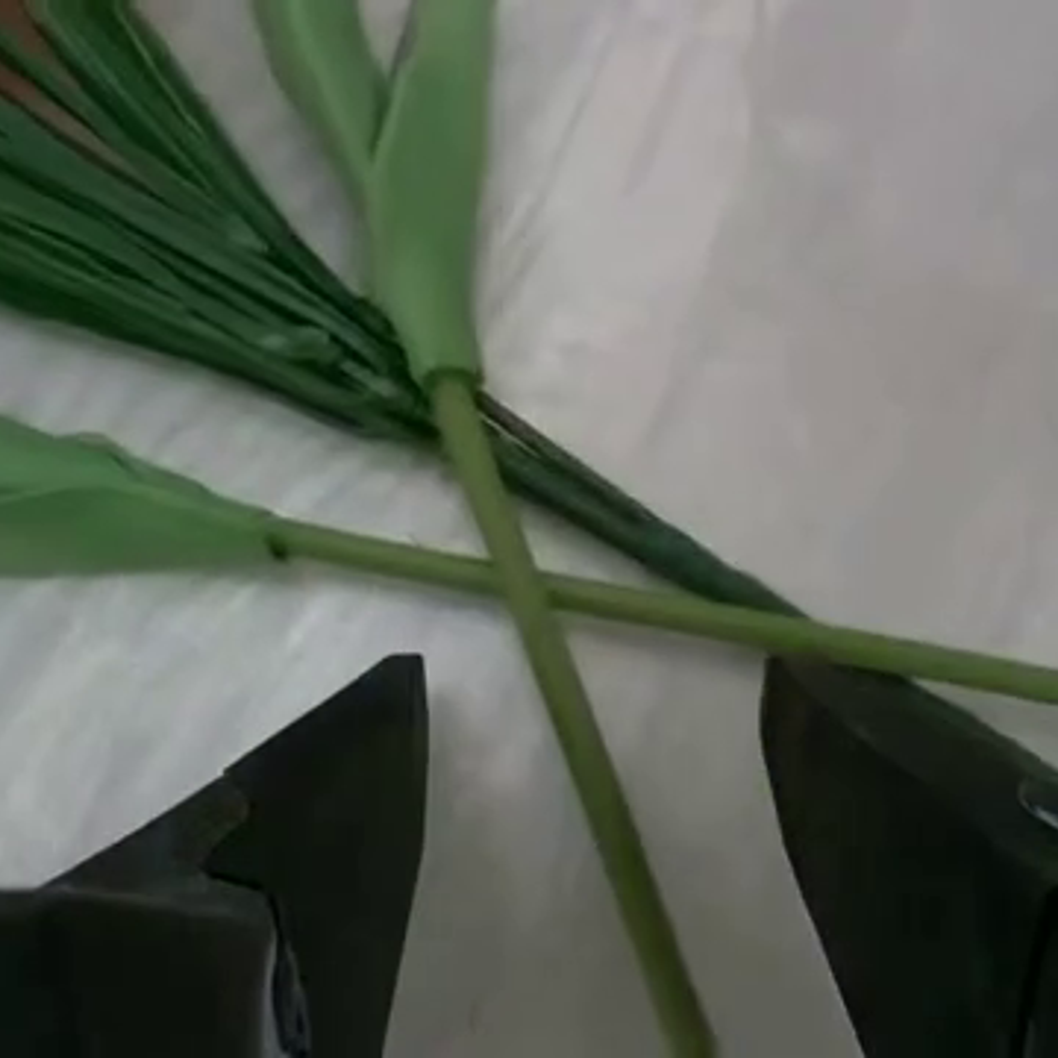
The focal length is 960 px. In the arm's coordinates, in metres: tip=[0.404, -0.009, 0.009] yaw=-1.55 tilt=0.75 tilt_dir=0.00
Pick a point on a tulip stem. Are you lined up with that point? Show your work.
Tulip stem: pixel (545, 662)
Where the gripper would land, going straight down: (592, 715)
Offset right in the picture: about -0.006 m
Offset up in the picture: about 0.006 m
Picture right, in the arm's axes = (cos(yaw), sin(yaw)) = (cos(-1.55), sin(-1.55)) = (0.021, -1.000)
Picture up, in the arm's axes = (-sin(yaw), cos(yaw)) = (1.000, 0.021)
Move = offset right * picture right + offset up * picture up = -0.006 * (0.021, -1.000) + 0.006 * (1.000, 0.021) = (0.006, 0.006) m
Goal = tip + move = (0.404, -0.009) + (0.006, 0.006) = (0.410, -0.003) m
Length of the move = sqrt(0.006^2 + 0.006^2) = 0.008 m
Lined up (within 0.02 m)? 0.008 < 0.02, so yes
